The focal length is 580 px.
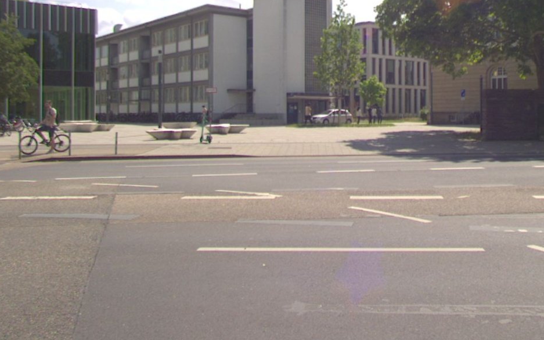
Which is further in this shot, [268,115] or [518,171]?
[268,115]

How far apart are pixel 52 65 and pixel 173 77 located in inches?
597

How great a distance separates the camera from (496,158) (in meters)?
19.3

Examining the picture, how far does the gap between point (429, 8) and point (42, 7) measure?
35626 millimetres

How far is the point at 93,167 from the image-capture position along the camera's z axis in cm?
1771

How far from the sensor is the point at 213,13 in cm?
5645

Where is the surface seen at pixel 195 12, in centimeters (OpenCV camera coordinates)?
(-758, -1523, 5761)

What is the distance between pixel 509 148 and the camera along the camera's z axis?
22.9 m

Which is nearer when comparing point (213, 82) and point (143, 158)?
point (143, 158)

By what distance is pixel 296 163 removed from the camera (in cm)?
1831

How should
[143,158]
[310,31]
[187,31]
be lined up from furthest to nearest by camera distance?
[187,31], [310,31], [143,158]

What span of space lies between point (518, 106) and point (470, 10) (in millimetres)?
5199

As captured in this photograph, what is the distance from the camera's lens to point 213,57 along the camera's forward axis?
188 ft

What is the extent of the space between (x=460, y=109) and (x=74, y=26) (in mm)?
33980

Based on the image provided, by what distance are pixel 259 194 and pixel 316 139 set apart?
19.6 metres

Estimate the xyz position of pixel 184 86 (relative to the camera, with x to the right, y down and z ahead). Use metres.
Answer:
(-9.06, -8.57, 61.81)

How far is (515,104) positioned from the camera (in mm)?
25339

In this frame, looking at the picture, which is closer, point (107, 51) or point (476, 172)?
point (476, 172)

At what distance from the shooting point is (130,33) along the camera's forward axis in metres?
71.9

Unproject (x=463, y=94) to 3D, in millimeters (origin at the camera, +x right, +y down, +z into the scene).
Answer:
(15630, -5905, 45590)

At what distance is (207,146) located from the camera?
83.1 feet

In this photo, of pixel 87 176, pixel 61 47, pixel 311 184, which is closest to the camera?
pixel 311 184

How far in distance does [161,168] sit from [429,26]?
21605 millimetres
